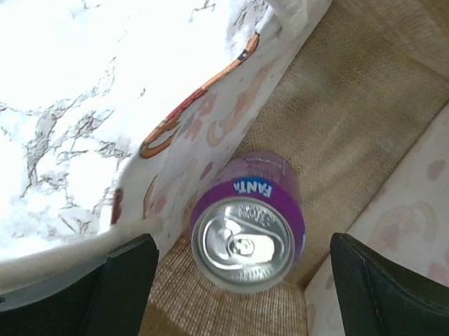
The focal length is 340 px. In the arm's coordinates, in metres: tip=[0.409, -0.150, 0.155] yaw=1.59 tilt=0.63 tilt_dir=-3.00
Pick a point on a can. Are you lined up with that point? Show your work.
Can: at (247, 226)
Where the gripper would land if lowered straight down: (249, 223)
Offset right in the image ≈ 0.000 m
Offset up in the image ≈ -0.001 m
Image right, in the arm's axes = (cos(yaw), sin(yaw)) = (cos(1.59), sin(1.59)) = (-0.019, 1.000)
Image up, in the arm's axes = (-sin(yaw), cos(yaw)) = (-1.000, -0.019)
Move = offset right × image right + offset up × image up = 0.000 × (-0.019, 1.000) + (-0.001) × (-1.000, -0.019) = (0.001, 0.000) m
Goal = tip + move = (0.409, -0.150) + (0.001, 0.000) = (0.410, -0.150) m
Length of the move = √(0.001² + 0.000²) = 0.001 m
Lined up (within 0.02 m)? 0.001 < 0.02, so yes
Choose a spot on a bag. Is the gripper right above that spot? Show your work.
Bag: at (387, 57)
Where the gripper would land if lowered straight down: (249, 223)
Offset right in the image ≈ 0.092 m
Offset up in the image ≈ 0.094 m
Image right, in the arm's axes = (cos(yaw), sin(yaw)) = (cos(1.59), sin(1.59)) = (-0.019, 1.000)
Image up, in the arm's axes = (-sin(yaw), cos(yaw)) = (-1.000, -0.019)
Move = offset right × image right + offset up × image up = 0.092 × (-0.019, 1.000) + 0.094 × (-1.000, -0.019) = (-0.096, 0.090) m
Goal = tip + move = (0.409, -0.150) + (-0.096, 0.090) = (0.313, -0.060) m
Length of the move = √((-0.096)² + 0.090²) = 0.132 m
Lined up (within 0.02 m)? 0.132 ≥ 0.02, so no
